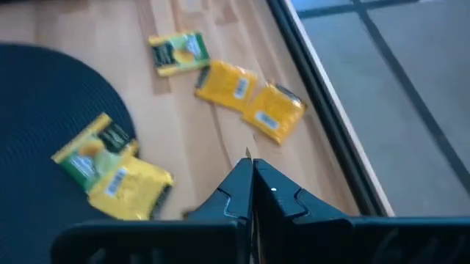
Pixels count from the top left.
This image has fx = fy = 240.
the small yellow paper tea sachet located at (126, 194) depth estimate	26.1 centimeters.
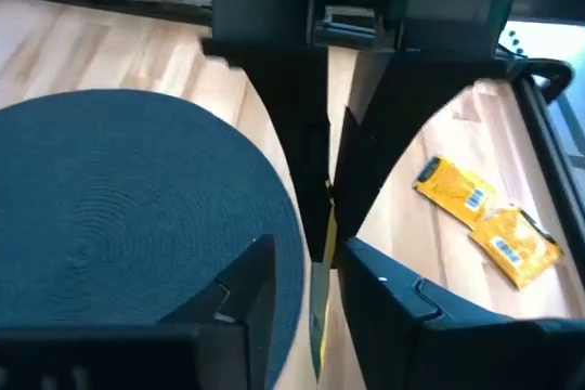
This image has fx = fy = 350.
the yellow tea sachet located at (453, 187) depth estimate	36.7 centimeters.
